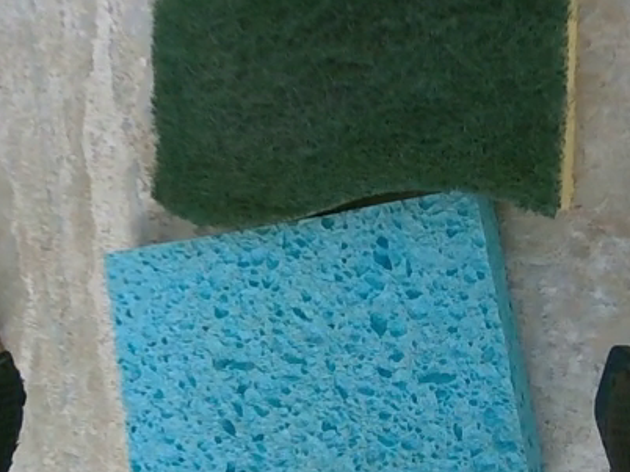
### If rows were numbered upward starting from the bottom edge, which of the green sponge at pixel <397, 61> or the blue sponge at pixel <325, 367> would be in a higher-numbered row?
The green sponge

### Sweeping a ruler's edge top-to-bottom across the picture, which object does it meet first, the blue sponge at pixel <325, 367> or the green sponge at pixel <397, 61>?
The green sponge

